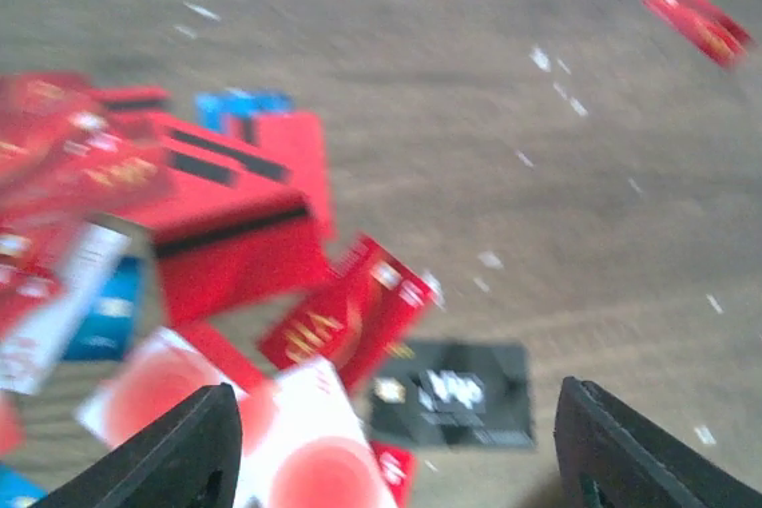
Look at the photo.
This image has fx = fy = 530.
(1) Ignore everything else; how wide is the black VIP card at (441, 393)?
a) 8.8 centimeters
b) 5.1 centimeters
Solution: b
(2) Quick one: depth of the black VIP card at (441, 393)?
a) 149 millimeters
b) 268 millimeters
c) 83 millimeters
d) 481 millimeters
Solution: b
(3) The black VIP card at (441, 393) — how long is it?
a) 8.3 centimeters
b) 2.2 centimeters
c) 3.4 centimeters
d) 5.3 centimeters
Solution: a
